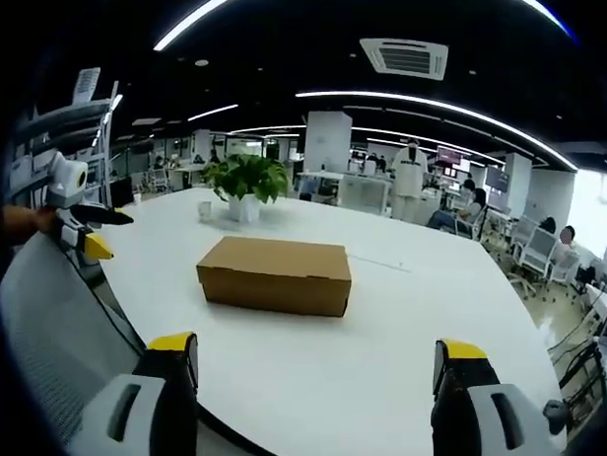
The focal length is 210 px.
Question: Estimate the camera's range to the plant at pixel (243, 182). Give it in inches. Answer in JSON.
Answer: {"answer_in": 31.1}

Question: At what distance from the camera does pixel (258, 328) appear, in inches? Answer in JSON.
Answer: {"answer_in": 13.4}

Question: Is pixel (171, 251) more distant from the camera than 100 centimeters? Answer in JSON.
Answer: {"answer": false}

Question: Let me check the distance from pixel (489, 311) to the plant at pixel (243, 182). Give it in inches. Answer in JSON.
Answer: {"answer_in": 36.8}

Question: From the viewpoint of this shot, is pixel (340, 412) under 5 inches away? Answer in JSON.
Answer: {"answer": false}

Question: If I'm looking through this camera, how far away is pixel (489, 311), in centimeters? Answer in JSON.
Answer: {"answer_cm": 35.3}

